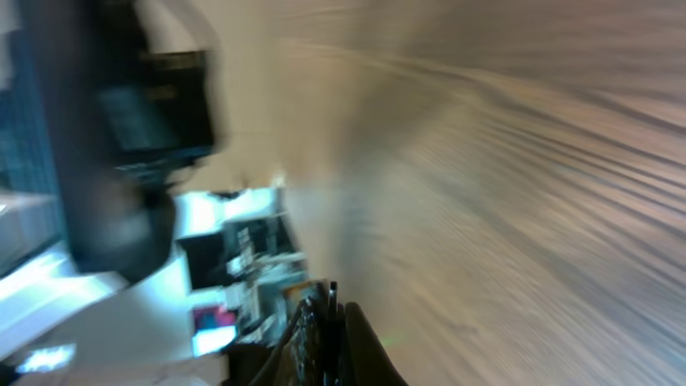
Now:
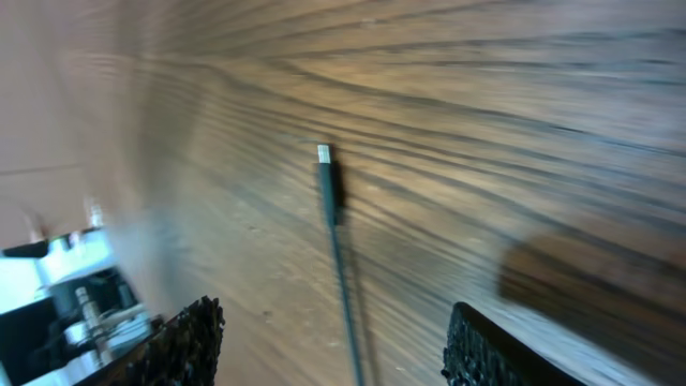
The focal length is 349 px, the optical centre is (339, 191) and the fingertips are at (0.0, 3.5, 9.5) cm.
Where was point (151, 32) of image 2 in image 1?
[398, 35]
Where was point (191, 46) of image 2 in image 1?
[455, 56]
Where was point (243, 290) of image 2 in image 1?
[444, 296]
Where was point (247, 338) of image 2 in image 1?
[432, 339]
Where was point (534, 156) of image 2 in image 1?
out of view
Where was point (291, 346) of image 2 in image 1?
[492, 369]
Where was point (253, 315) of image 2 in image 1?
[448, 323]
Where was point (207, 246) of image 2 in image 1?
[406, 241]
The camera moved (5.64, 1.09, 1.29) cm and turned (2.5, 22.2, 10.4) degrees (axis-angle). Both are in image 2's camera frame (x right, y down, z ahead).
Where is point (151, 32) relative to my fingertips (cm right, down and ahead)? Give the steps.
In image 1: (398, 35)
Lens distortion: small
Corrected for the turn = (398, 35) rotated by (-2.5, -22.2, -10.4) degrees = (233, 54)
Parallax in x = 233 - 151 = 82 px
Pixels from centre = 233 - 339 = -106 px
Depth = (focal length · move right - pixels from centre · move ahead) / parallax = (349 · 5.64 - (-106) · 1.29) / 82 = (1968.36 - (-136.74)) / 82 = 2105.1 / 82 = 25.7 cm
Right of the camera ≈ -14.0 cm
Down from the camera ≈ -11.8 cm
Offset = (right, down, depth) - fingertips = (-14.0, -11.8, 25.7) - (0.0, 3.5, 9.5) = (-14.0, -15.3, 16.2) cm
Between the fingers? no
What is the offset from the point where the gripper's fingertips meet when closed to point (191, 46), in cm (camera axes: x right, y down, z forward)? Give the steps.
In image 1: (455, 56)
Lens distortion: small
Corrected for the turn = (455, 56) rotated by (-2.5, -22.2, -10.4) degrees = (292, 72)
Parallax in x = 292 - 191 = 101 px
Pixels from centre = 292 - 339 = -47 px
Depth = (focal length · move right - pixels from centre · move ahead) / parallax = (349 · 5.64 - (-47) · 1.29) / 101 = (1968.36 - (-60.63)) / 101 = 2028.99 / 101 = 20.1 cm
Right of the camera = (x - centre x) · depth / focal length = (191 - 339) · 20.1 / 349 = -8.5 cm
Down from the camera = (y - centre y) · depth / focal length = (46 - 191) · 20.1 / 349 = -8.4 cm
Offset = (right, down, depth) - fingertips = (-8.5, -8.4, 20.1) - (0.0, 3.5, 9.5) = (-8.5, -11.9, 10.6) cm
Between the fingers? no
